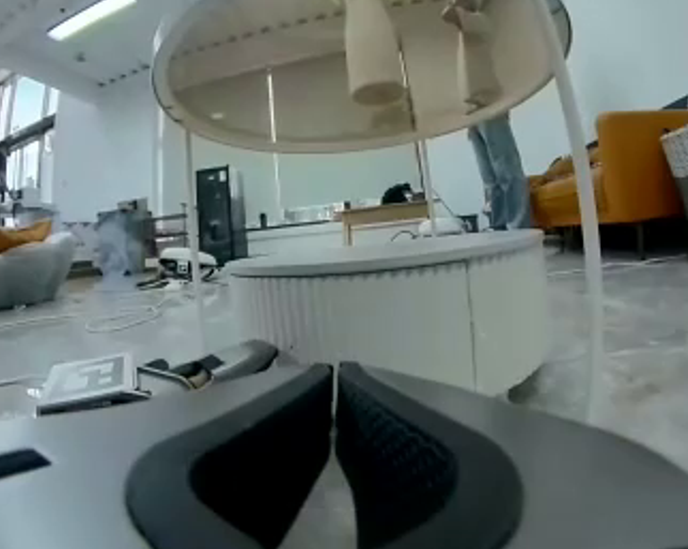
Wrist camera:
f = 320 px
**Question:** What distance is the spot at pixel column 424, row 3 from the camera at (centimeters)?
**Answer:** 23.8 centimeters

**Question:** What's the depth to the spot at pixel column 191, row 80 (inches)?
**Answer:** 12.9 inches

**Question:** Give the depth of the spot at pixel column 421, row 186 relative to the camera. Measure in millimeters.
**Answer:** 3445 millimeters

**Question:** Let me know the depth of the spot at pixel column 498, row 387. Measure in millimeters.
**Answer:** 297 millimeters

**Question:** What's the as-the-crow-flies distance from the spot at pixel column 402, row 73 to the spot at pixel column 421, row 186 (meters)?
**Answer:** 3.214 meters

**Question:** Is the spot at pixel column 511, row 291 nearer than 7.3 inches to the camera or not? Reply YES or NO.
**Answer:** NO

